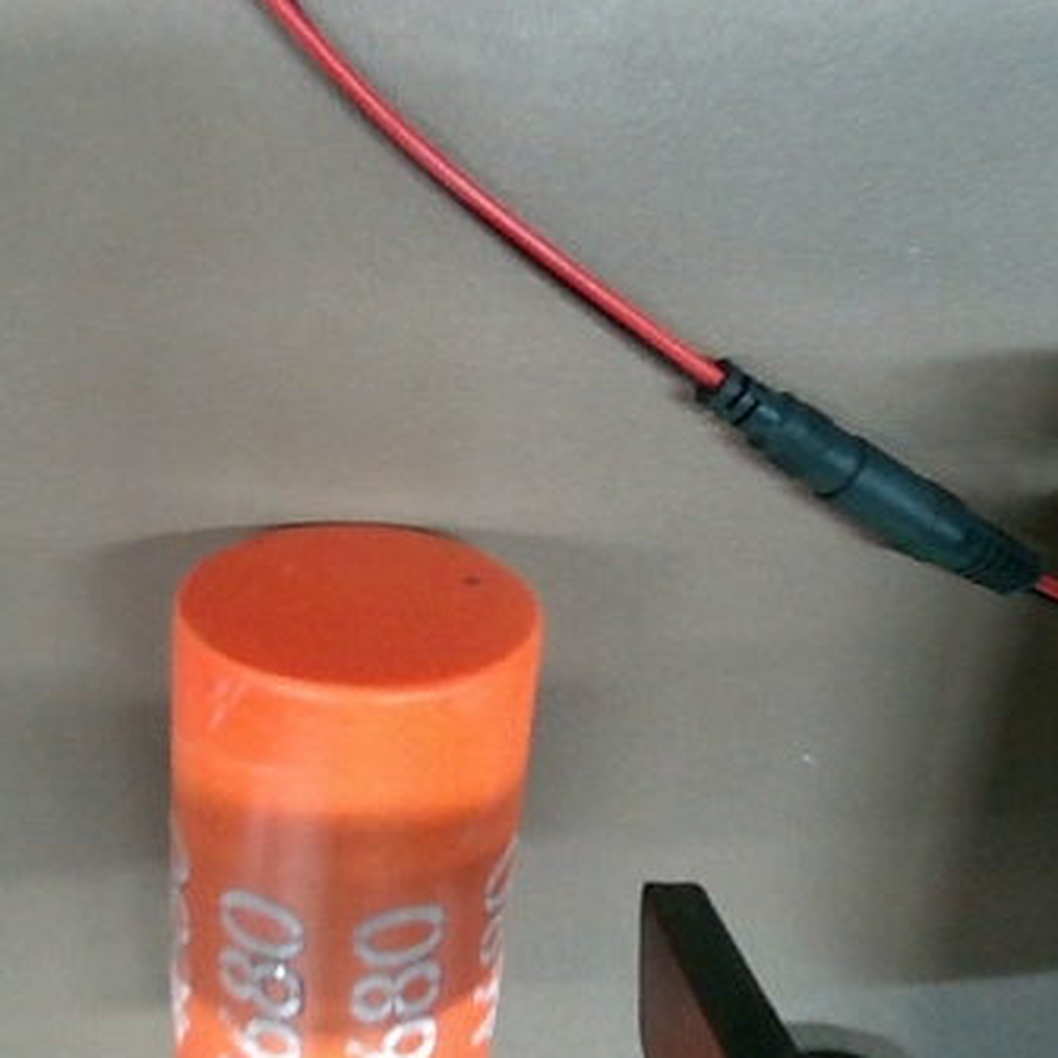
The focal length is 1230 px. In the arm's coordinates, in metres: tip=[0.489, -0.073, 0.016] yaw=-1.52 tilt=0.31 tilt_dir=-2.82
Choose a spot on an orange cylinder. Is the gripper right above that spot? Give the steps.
Orange cylinder: pixel (358, 854)
Going straight down, the gripper lands at: (286, 915)
Gap right in the picture ≈ 0.009 m
Gap up in the picture ≈ 0.023 m
Picture right, in the arm's axes = (cos(yaw), sin(yaw)) = (cos(-1.52), sin(-1.52)) = (0.051, -0.999)
Picture up, in the arm's axes = (-sin(yaw), cos(yaw)) = (0.999, 0.051)
Move = gap right × picture right + gap up × picture up = 0.009 × (0.051, -0.999) + 0.023 × (0.999, 0.051) = (0.023, -0.008) m
Goal = tip + move = (0.489, -0.073) + (0.023, -0.008) = (0.512, -0.081) m
Distance to move = √(0.023² + (-0.008)²) = 0.024 m
Lined up (within 0.02 m)? 0.024 ≥ 0.02, so no
